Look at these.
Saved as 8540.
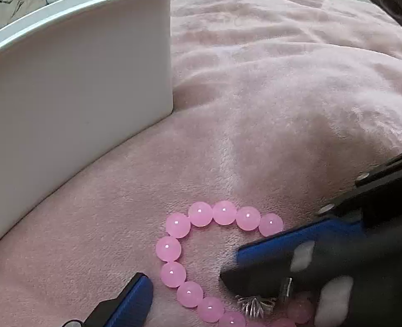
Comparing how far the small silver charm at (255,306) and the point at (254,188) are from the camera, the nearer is the small silver charm at (255,306).
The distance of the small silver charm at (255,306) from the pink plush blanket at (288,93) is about 5.4 inches.
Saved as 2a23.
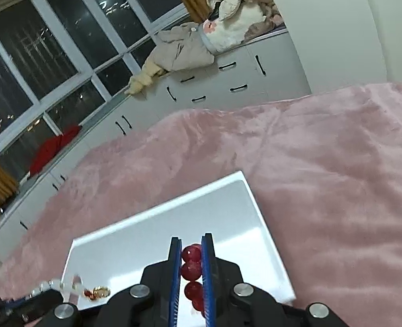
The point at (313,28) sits 31.6 inches from the camera.
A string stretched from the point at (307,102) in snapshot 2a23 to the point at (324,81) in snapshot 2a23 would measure 22.0 inches.
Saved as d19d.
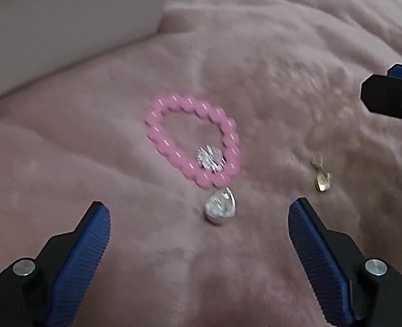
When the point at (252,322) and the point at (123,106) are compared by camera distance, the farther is the point at (123,106).
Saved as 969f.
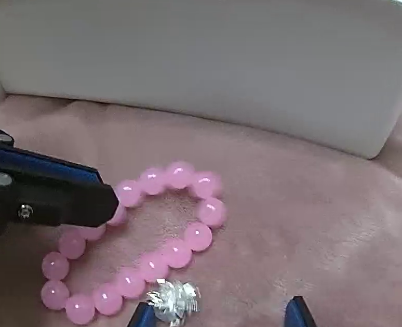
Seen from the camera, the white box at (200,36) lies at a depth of 5.6 inches.
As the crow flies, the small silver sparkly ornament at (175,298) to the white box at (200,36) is 4.5 inches.
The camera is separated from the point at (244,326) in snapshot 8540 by 3.4 inches.
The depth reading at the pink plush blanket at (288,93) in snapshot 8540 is 6.5 inches.
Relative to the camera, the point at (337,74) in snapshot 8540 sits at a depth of 6.9 inches.
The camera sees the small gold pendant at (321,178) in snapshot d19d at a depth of 9.0 inches.
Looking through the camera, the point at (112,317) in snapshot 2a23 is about 2.4 inches away.
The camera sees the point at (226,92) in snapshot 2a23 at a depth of 64.3 inches.
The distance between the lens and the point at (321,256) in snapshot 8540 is 2.5 inches.
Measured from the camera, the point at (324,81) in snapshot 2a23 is 36.8 inches away.
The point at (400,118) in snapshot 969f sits 6.8 inches from the camera.
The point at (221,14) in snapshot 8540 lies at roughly 11.6 inches from the camera.
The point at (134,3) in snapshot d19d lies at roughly 8.5 inches from the camera.
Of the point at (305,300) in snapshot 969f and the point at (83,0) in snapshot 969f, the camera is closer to the point at (305,300) in snapshot 969f.
